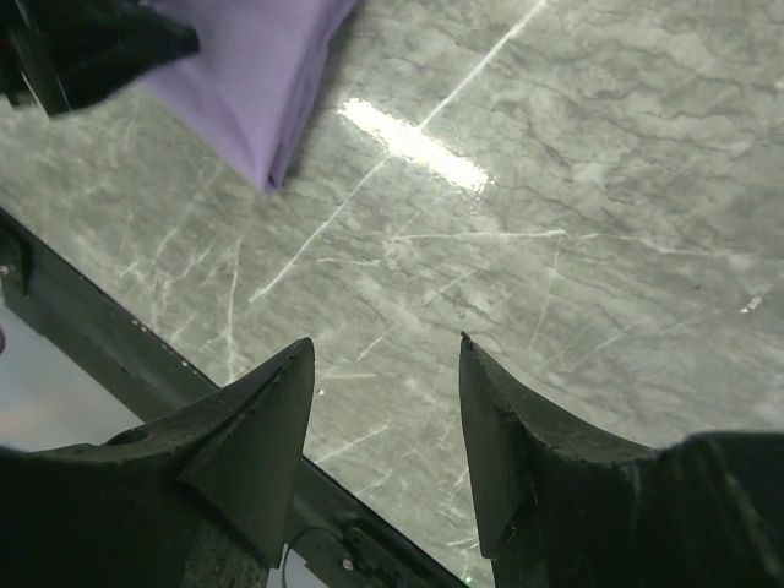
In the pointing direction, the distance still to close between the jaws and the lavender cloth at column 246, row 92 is 17.5 centimetres.
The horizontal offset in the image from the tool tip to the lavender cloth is 8.3 centimetres to the left.
